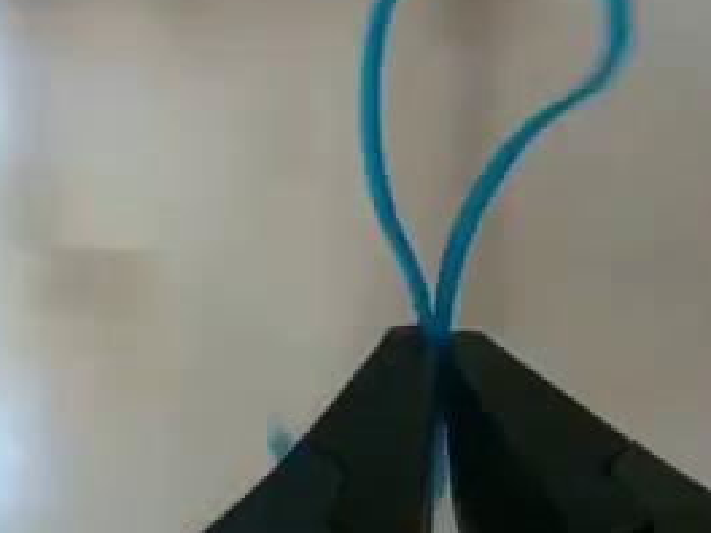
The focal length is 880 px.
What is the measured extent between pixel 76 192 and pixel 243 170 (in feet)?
0.151

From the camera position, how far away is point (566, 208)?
0.168 meters

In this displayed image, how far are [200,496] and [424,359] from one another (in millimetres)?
127

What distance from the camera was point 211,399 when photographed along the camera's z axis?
203 millimetres

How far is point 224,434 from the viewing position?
203 millimetres

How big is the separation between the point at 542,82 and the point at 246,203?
0.228ft

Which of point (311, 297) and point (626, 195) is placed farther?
point (311, 297)

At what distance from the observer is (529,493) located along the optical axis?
2.77 inches

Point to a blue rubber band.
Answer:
(488, 74)

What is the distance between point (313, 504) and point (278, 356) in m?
0.132

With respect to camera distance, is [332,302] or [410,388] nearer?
[410,388]

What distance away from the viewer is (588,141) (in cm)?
16.5

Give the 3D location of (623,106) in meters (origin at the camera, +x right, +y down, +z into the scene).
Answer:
(0.050, -0.030, 0.161)

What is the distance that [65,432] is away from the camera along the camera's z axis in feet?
0.724

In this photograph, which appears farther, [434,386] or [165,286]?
[165,286]

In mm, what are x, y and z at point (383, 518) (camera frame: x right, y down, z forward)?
(2, 18, 63)

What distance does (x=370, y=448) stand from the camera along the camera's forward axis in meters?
0.074

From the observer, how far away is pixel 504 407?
8.3 cm
